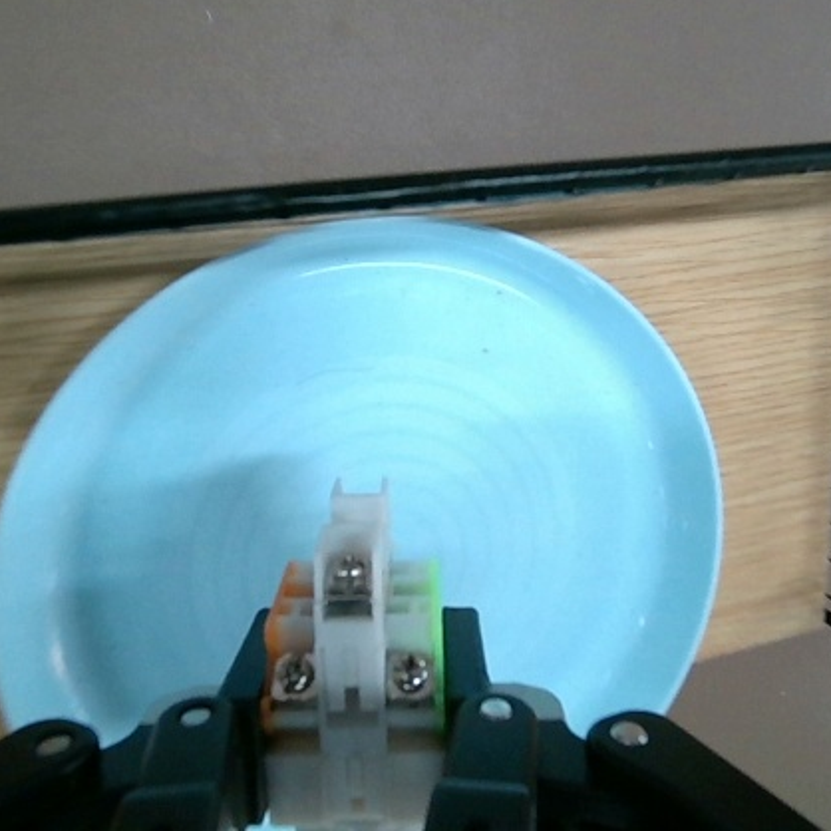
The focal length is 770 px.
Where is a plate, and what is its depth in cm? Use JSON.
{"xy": [456, 362], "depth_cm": 23.9}
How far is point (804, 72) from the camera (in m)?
0.39
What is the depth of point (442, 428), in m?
0.24
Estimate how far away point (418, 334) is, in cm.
23.3
